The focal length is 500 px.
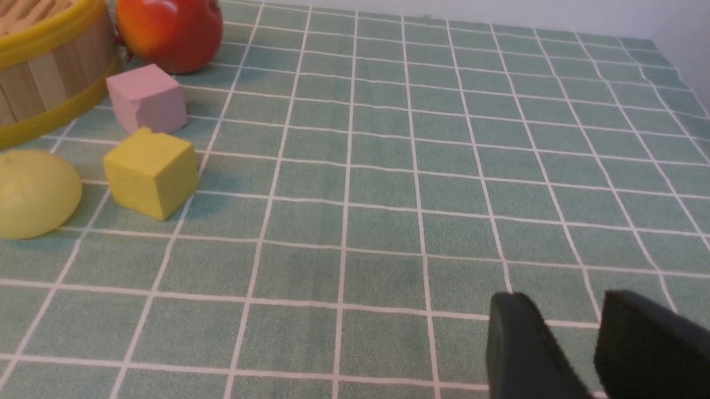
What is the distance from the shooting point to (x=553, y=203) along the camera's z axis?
13.54 inches

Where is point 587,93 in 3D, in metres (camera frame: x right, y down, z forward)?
(0.201, -0.104, 0.457)

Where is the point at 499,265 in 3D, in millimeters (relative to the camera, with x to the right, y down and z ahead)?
(79, 33, 298)

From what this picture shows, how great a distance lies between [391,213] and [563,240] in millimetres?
109

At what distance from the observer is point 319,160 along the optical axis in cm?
35.3

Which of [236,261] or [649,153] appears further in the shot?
[649,153]

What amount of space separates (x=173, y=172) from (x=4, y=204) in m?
0.082

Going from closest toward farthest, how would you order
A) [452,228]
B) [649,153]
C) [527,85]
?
[452,228] → [649,153] → [527,85]

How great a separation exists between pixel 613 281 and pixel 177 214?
0.858ft

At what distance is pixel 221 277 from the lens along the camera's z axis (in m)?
0.271

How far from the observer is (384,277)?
0.283m

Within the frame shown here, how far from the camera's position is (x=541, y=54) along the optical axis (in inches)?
19.98

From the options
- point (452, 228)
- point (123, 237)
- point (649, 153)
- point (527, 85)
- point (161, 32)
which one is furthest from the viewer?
point (527, 85)

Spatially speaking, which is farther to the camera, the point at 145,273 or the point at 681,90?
the point at 681,90

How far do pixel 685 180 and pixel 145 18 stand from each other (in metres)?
0.413

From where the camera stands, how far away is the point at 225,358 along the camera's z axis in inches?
9.38

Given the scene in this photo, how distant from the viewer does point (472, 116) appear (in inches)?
16.24

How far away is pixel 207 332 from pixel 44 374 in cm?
7.1

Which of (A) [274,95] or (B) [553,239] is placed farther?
(A) [274,95]

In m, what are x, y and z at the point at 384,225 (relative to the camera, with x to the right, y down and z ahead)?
(0.012, 0.011, 0.312)

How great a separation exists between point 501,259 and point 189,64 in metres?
0.278

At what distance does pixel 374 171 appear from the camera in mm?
350

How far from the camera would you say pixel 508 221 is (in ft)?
1.071
